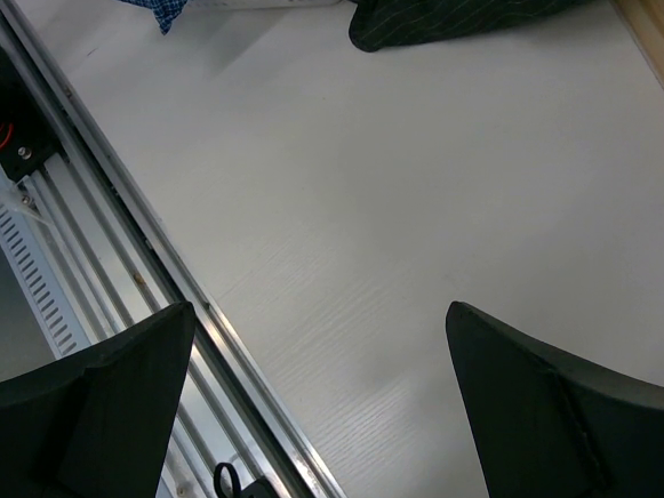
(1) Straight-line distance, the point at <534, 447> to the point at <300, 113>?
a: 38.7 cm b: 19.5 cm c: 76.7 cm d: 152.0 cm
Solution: a
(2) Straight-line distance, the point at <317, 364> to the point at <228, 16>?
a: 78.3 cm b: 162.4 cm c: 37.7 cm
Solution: c
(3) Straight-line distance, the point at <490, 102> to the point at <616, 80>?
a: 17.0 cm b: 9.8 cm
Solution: b
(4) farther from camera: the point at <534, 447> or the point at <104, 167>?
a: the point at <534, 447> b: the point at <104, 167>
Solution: b
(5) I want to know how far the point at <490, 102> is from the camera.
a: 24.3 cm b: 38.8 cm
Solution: b
